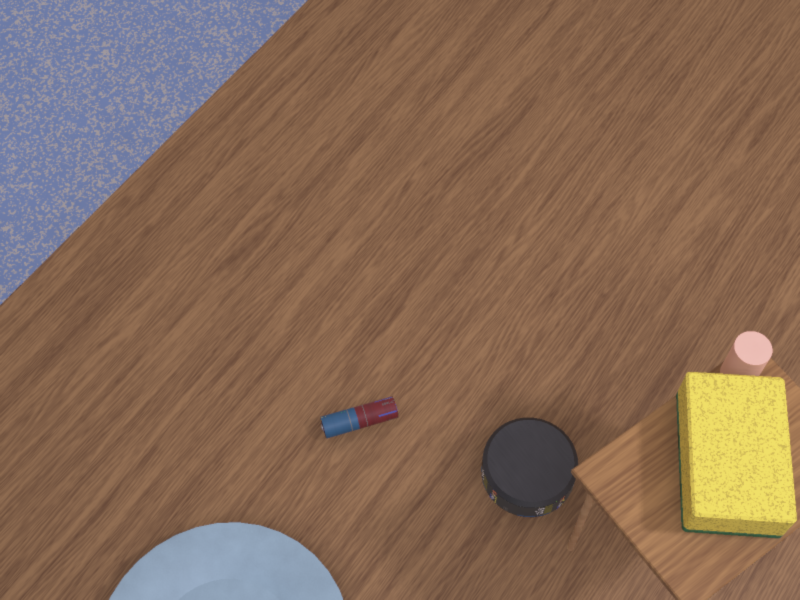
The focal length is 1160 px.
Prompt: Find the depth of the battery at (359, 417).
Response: 41.8 inches

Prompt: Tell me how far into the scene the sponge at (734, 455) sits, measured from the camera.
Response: 31.8 inches

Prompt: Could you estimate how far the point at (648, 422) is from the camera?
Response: 33.9 inches

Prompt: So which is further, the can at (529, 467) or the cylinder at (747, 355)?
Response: the can

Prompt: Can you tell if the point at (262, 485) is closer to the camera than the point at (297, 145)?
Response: yes

